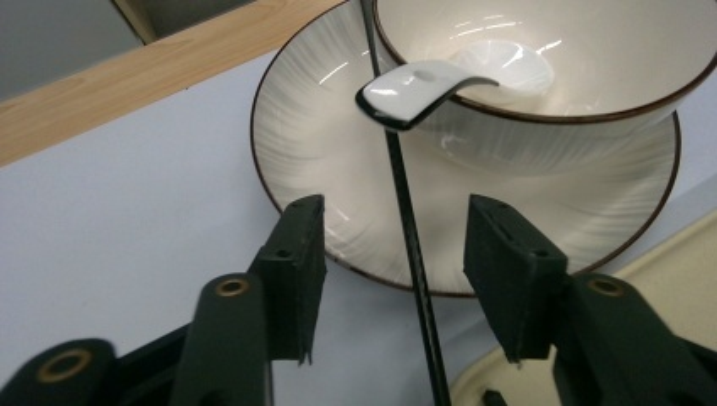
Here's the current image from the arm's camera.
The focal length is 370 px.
- I'd like the distance from the camera to the spot at pixel (49, 203). Give it in inches. Tell me briefly.
- It's about 7.7 inches away.
- What is the Euclidean distance between the spot at pixel (66, 207) and the spot at pixel (71, 239), in inches? Tell me briefly.
- About 0.9 inches.
- Does the camera see the spot at pixel (393, 235) from a shorter distance than the spot at pixel (428, 93)?
- Nope
- How far does the camera sit from the spot at pixel (163, 367), in inches? Tell me briefly.
- 2.5 inches, roughly.
- How far is the spot at pixel (49, 203) located from the spot at pixel (262, 44), in inches? Tell me briefly.
- 6.7 inches
- Where along the depth axis is the spot at pixel (262, 44), counting from the camera, in inches? Tell me briefly.
- About 10.7 inches.
